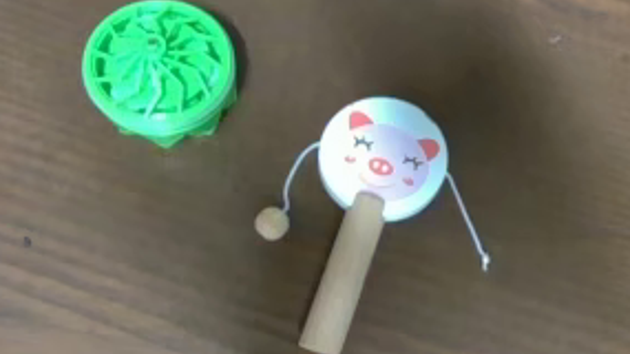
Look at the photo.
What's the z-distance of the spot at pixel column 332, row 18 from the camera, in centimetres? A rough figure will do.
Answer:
31 cm
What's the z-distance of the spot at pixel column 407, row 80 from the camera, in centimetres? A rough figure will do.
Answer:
30 cm
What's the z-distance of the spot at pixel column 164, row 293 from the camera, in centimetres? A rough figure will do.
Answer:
27 cm
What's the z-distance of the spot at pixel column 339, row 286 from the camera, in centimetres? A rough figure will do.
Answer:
26 cm
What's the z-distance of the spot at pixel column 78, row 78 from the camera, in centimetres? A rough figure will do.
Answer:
30 cm
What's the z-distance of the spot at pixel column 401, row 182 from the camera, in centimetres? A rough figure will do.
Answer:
27 cm
